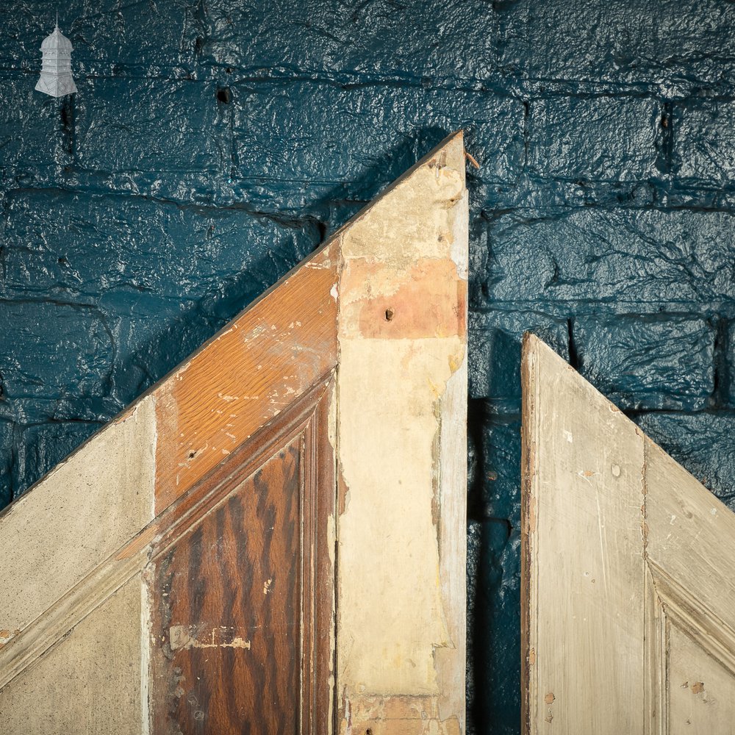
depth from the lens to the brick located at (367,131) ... 707 mm
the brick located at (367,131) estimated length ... 220 mm
